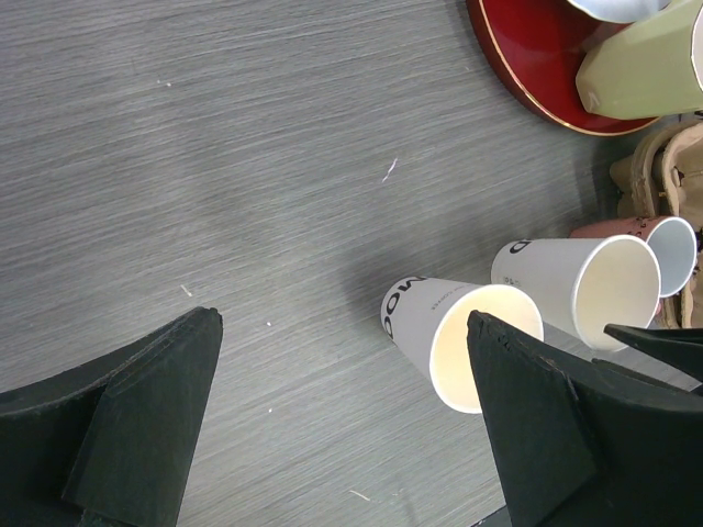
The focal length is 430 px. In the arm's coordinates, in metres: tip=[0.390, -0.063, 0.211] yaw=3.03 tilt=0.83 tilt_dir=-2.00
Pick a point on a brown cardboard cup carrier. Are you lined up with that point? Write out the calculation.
Brown cardboard cup carrier: at (660, 178)
Going straight down, the gripper lands at: (263, 264)
Error right in the picture ≈ 0.339 m
Error up in the picture ≈ 0.072 m
Picture right, in the arm's axes = (cos(yaw), sin(yaw)) = (cos(3.03), sin(3.03)) = (-0.994, 0.111)
Picture up, in the arm's axes = (-sin(yaw), cos(yaw)) = (-0.111, -0.994)
Move = error right × picture right + error up × picture up = 0.339 × (-0.994, 0.111) + 0.072 × (-0.111, -0.994) = (-0.345, -0.034) m
Goal = tip + move = (0.390, -0.063) + (-0.345, -0.034) = (0.045, -0.097) m
Distance to move = √((-0.345)² + (-0.034)²) = 0.347 m
Lined up (within 0.02 m)? 0.347 ≥ 0.02, so no
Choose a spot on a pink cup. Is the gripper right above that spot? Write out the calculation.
Pink cup: at (670, 235)
Going straight down, the gripper lands at: (263, 264)
Error right in the picture ≈ 0.342 m
Error up in the picture ≈ 0.022 m
Picture right, in the arm's axes = (cos(yaw), sin(yaw)) = (cos(3.03), sin(3.03)) = (-0.994, 0.111)
Picture up, in the arm's axes = (-sin(yaw), cos(yaw)) = (-0.111, -0.994)
Move = error right × picture right + error up × picture up = 0.342 × (-0.994, 0.111) + 0.022 × (-0.111, -0.994) = (-0.342, 0.016) m
Goal = tip + move = (0.390, -0.063) + (-0.342, 0.016) = (0.048, -0.047) m
Distance to move = √((-0.342)² + 0.016²) = 0.342 m
Lined up (within 0.02 m)? 0.342 ≥ 0.02, so no
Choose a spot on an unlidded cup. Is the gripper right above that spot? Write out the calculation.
Unlidded cup: at (425, 312)
Going straight down, the gripper lands at: (263, 264)
Error right in the picture ≈ 0.096 m
Error up in the picture ≈ -0.028 m
Picture right, in the arm's axes = (cos(yaw), sin(yaw)) = (cos(3.03), sin(3.03)) = (-0.994, 0.111)
Picture up, in the arm's axes = (-sin(yaw), cos(yaw)) = (-0.111, -0.994)
Move = error right × picture right + error up × picture up = 0.096 × (-0.994, 0.111) + (-0.028) × (-0.111, -0.994) = (-0.092, 0.038) m
Goal = tip + move = (0.390, -0.063) + (-0.092, 0.038) = (0.298, -0.025) m
Distance to move = √((-0.092)² + 0.038²) = 0.100 m
Lined up (within 0.02 m)? 0.100 ≥ 0.02, so no
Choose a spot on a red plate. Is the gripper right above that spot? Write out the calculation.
Red plate: at (535, 41)
Going straight down, the gripper lands at: (263, 264)
Error right in the picture ≈ 0.244 m
Error up in the picture ≈ 0.195 m
Picture right, in the arm's axes = (cos(yaw), sin(yaw)) = (cos(3.03), sin(3.03)) = (-0.994, 0.111)
Picture up, in the arm's axes = (-sin(yaw), cos(yaw)) = (-0.111, -0.994)
Move = error right × picture right + error up × picture up = 0.244 × (-0.994, 0.111) + 0.195 × (-0.111, -0.994) = (-0.264, -0.167) m
Goal = tip + move = (0.390, -0.063) + (-0.264, -0.167) = (0.126, -0.230) m
Distance to move = √((-0.264)² + (-0.167)²) = 0.312 m
Lined up (within 0.02 m)? 0.312 ≥ 0.02, so no
